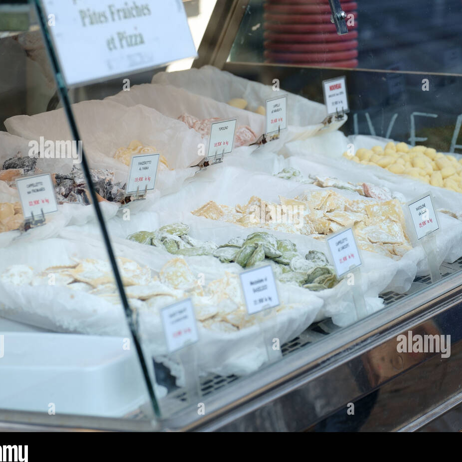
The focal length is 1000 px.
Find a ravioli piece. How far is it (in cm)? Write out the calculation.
Pixel: (179, 276)
Edge pixels: (164, 265), (201, 291)
Size in the image = sqrt((201 - 164)^2 + (291 - 265)^2) = 45 px
True size: about 6.5 cm
Distance = focal length * true size / size in the image = 1000 * 6.5 / 45 = 144.4 cm
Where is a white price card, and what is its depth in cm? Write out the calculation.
Pixel: (179, 325)
Edge pixels: (177, 350), (181, 301)
Size in the image = sqrt((181 - 177)^2 + (350 - 301)^2) = 49 px
True size: about 6.1 cm
Distance = focal length * true size / size in the image = 1000 * 6.1 / 49 = 124.5 cm
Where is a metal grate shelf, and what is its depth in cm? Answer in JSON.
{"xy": [328, 326], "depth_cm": 147.5}
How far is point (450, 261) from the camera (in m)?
1.71
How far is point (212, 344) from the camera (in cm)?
130.2
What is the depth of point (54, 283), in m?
1.39
